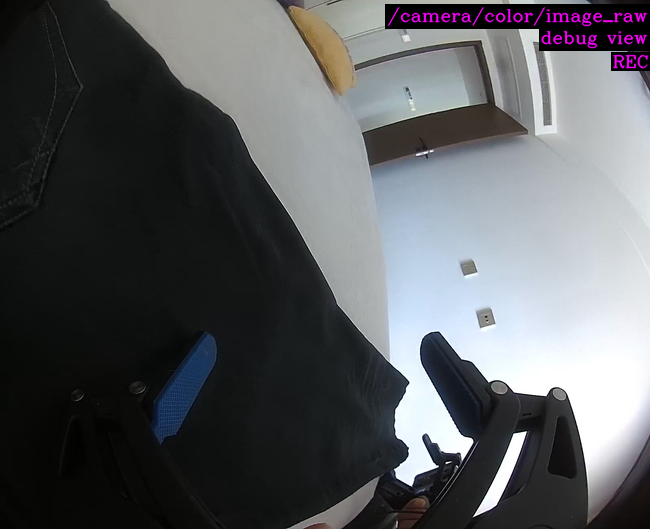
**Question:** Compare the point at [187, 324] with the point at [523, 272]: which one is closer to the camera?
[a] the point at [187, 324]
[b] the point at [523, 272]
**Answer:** [a] the point at [187, 324]

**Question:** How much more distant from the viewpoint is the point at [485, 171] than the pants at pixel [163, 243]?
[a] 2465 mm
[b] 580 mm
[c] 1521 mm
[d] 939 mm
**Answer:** [c] 1521 mm

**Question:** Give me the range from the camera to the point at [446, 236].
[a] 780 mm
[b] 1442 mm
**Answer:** [b] 1442 mm

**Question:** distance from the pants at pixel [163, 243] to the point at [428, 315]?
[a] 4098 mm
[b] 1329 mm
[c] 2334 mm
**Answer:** [b] 1329 mm

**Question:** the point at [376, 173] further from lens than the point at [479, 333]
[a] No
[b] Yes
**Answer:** [b] Yes

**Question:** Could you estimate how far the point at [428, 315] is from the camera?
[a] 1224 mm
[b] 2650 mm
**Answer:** [a] 1224 mm

